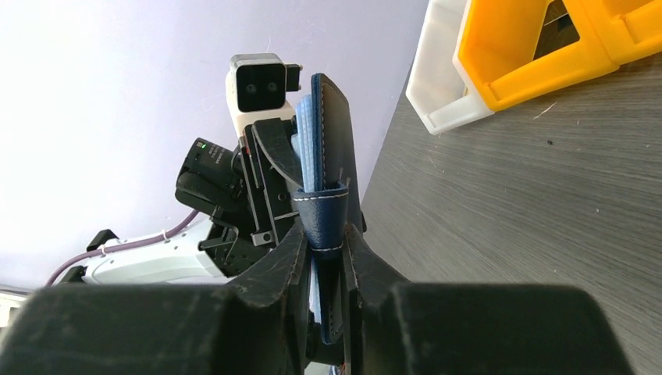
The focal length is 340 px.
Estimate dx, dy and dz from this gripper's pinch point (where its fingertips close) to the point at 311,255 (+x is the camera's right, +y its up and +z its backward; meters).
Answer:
(-0.004, -0.006, 0.035)

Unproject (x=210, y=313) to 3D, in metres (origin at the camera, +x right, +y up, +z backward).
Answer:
(-0.012, -0.012, -0.033)

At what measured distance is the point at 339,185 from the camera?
0.129 meters

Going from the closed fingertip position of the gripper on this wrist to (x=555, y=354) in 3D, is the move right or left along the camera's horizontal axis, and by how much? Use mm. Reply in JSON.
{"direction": "right", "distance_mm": 23}

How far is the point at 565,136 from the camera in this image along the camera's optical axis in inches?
10.90

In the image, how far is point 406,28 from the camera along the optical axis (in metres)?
0.741

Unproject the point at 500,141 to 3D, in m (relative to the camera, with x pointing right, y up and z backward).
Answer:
(0.177, 0.050, -0.355)

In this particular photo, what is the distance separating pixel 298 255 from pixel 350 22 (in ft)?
2.397

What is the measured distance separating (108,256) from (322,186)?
41.3 centimetres

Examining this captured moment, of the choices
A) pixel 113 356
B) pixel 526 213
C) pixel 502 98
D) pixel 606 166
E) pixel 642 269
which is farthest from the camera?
pixel 502 98

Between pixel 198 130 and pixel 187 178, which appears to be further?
pixel 198 130

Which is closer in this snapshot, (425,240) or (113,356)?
(113,356)

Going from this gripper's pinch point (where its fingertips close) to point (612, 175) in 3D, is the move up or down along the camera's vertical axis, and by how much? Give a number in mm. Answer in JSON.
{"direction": "up", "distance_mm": 26}

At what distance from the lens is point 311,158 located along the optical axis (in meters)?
0.124

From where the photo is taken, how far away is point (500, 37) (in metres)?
0.327

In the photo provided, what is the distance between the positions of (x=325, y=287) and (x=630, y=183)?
22.3 centimetres

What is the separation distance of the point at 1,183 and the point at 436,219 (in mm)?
882

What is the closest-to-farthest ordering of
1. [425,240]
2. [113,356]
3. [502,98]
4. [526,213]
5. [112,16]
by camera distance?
[113,356] < [526,213] < [502,98] < [425,240] < [112,16]

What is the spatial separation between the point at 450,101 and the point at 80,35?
71.5cm

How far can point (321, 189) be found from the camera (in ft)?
0.399

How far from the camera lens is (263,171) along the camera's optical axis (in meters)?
0.256

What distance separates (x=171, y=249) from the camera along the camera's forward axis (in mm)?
390

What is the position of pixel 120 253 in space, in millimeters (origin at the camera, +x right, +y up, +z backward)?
(-264, -81, -415)

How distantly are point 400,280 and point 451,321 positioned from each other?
0.052 meters

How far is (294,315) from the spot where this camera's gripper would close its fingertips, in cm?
8.1

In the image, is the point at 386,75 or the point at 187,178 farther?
the point at 386,75

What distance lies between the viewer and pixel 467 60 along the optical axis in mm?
323
